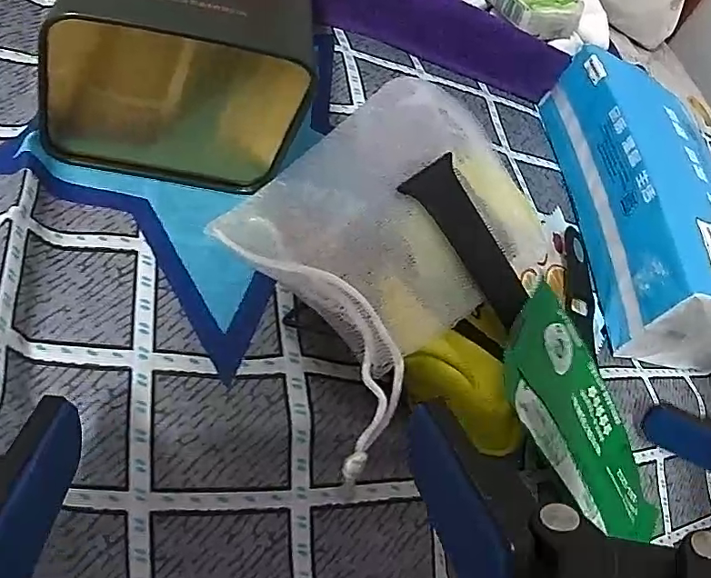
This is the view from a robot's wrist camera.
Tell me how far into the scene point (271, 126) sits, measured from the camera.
16.4 centimetres.
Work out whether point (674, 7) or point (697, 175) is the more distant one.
Point (674, 7).
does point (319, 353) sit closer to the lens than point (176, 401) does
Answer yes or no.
No.
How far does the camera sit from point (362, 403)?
16.4 centimetres.
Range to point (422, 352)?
14.6 centimetres.
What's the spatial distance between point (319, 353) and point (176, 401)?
4.5 centimetres.
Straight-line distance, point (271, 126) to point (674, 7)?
55.2 centimetres.
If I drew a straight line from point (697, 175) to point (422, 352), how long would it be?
18.7 centimetres.
